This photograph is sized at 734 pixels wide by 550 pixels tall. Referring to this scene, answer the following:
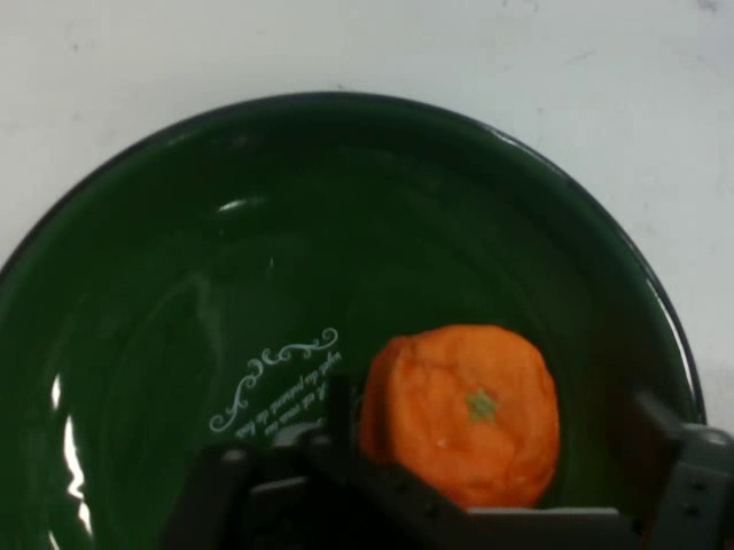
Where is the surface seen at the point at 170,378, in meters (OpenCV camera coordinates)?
(-0.066, 0.035, 0.235)

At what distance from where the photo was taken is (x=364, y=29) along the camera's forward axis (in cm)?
29.0

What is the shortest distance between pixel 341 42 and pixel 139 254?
0.12 m

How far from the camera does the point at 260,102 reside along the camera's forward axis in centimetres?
24.0

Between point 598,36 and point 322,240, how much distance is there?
5.69 inches

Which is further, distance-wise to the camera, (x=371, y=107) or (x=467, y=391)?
(x=371, y=107)

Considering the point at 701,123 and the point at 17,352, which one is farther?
the point at 701,123

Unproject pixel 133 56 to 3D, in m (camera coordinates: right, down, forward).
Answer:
(-0.095, -0.089, 0.284)

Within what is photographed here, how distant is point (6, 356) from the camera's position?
0.700 ft

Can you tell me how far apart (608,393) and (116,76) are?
22.2 cm

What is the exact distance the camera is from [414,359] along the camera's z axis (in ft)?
0.63

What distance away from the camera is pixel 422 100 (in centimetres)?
27.8

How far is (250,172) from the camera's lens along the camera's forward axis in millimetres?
248

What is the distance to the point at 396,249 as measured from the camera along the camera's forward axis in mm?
251

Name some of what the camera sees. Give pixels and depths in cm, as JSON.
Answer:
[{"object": "green plate", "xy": [139, 344], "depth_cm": 23.7}]

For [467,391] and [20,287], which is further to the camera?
[20,287]

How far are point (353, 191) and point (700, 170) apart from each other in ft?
0.43

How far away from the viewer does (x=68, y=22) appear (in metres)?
0.29
